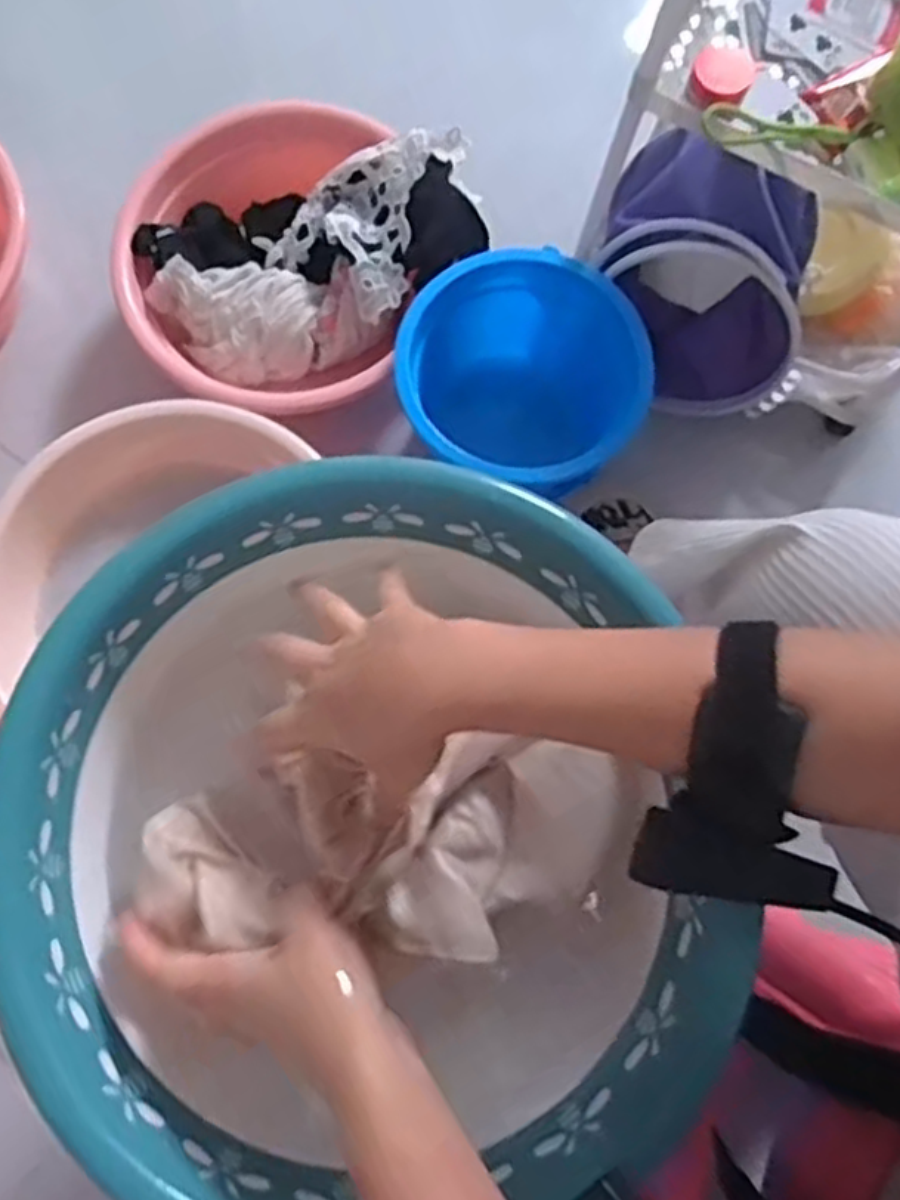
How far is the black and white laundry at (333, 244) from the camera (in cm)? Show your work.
Endpoints: (158, 319), (478, 210)
Physical span ≈ 30.9 cm
Span in the image = √((478 - 158)² + (319 - 210)²) = 338 px
Focal length ≈ 940 px
Depth = focal length · physical span / span in the image = 940 · 30.9 / 338 = 85.9 cm
